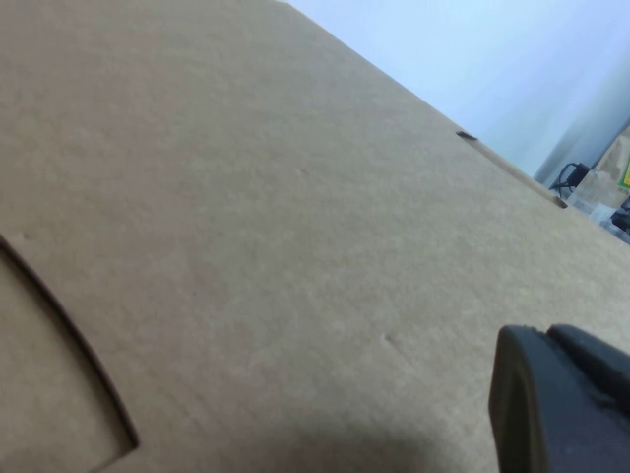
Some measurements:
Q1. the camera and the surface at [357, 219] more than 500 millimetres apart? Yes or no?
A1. No.

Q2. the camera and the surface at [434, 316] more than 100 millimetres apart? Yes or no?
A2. Yes.

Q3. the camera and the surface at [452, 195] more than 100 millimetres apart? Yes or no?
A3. Yes.

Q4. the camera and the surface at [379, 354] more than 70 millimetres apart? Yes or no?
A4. Yes.

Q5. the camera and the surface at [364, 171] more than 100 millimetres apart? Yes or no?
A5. Yes.

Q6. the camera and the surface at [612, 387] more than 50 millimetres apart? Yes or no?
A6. Yes.

